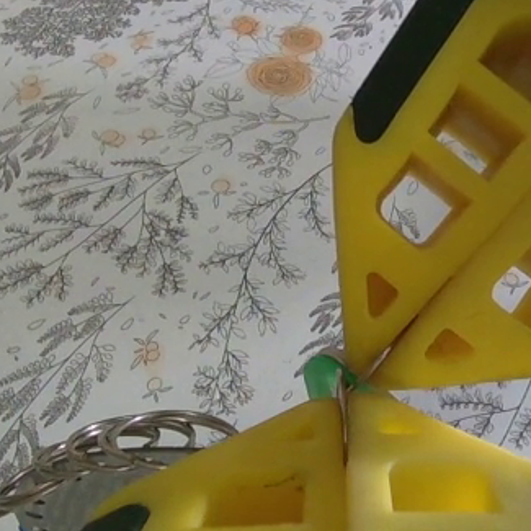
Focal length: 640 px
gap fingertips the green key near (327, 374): 0.3 in
